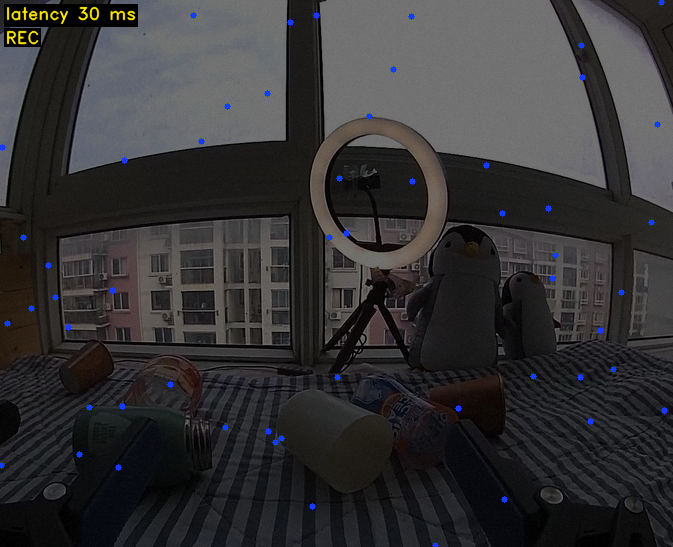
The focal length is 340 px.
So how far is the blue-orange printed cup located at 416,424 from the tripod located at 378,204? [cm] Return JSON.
{"estimate_cm": 44.0}
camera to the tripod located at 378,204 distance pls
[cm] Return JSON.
{"estimate_cm": 62.6}
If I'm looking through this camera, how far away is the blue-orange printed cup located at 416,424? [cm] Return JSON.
{"estimate_cm": 27.0}
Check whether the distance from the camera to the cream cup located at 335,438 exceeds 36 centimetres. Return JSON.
{"estimate": false}
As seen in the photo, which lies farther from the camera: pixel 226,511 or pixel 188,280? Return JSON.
{"estimate": "pixel 188,280"}
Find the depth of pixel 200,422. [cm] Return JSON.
{"estimate_cm": 25.6}
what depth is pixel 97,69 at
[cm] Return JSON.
{"estimate_cm": 63.7}
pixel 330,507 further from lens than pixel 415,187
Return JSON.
{"estimate": false}
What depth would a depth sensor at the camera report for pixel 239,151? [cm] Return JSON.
{"estimate_cm": 63.9}
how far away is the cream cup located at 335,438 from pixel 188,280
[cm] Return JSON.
{"estimate_cm": 57.9}
